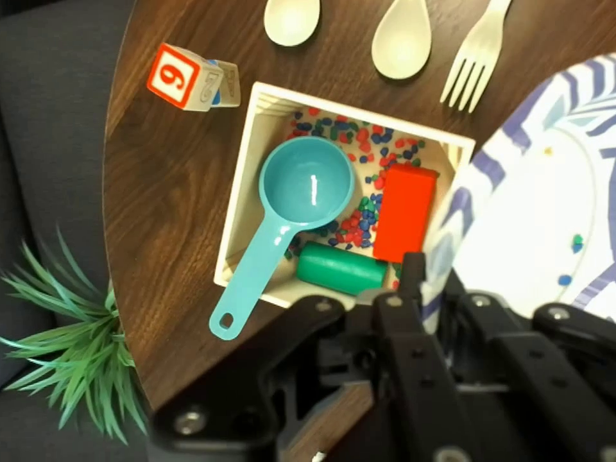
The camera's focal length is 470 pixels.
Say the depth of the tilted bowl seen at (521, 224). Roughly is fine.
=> I'd say 0.19 m.
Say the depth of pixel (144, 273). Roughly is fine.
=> I'd say 0.41 m.
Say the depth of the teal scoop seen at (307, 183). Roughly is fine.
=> I'd say 0.32 m.
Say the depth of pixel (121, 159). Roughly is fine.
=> I'd say 0.39 m.
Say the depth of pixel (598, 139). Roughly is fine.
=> I'd say 0.18 m.
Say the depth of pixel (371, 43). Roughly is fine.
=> I'd say 0.32 m.
